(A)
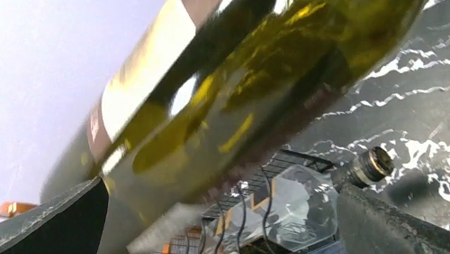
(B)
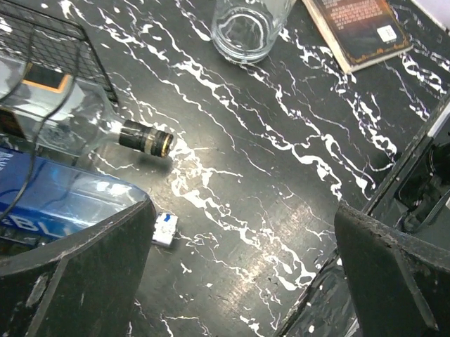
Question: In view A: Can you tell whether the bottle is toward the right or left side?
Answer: right

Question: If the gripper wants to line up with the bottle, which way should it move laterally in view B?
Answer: left

